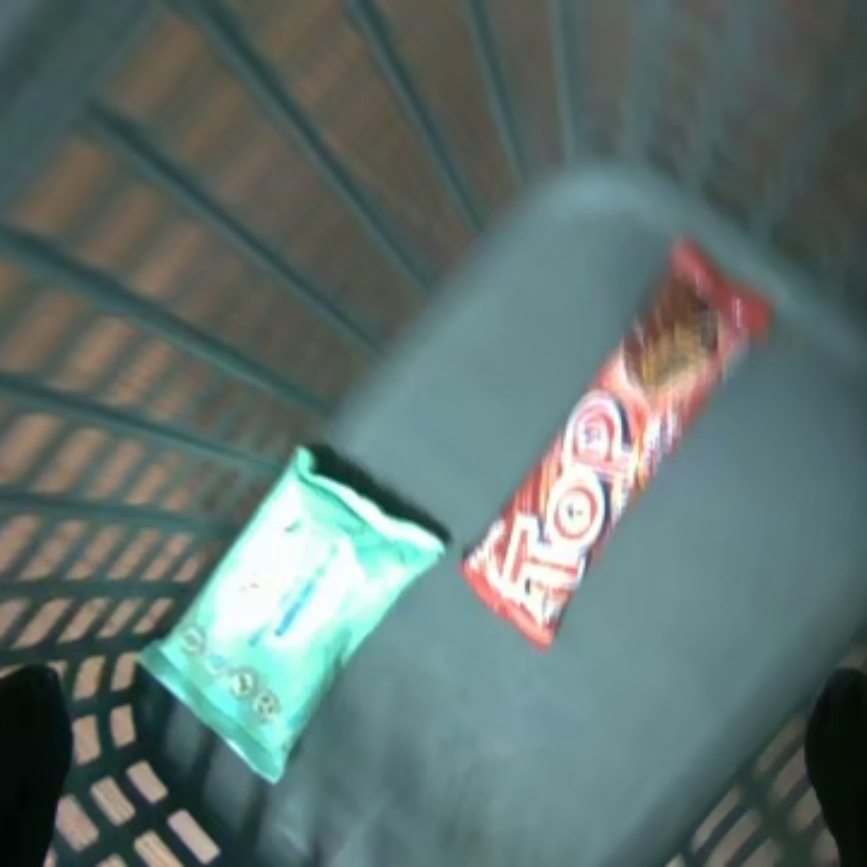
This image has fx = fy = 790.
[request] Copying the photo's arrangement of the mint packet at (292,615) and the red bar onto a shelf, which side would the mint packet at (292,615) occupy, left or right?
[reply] Left
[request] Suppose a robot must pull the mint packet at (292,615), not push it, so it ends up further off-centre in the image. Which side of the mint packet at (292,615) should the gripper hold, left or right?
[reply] Left
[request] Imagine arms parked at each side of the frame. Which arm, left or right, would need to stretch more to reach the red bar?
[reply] Left
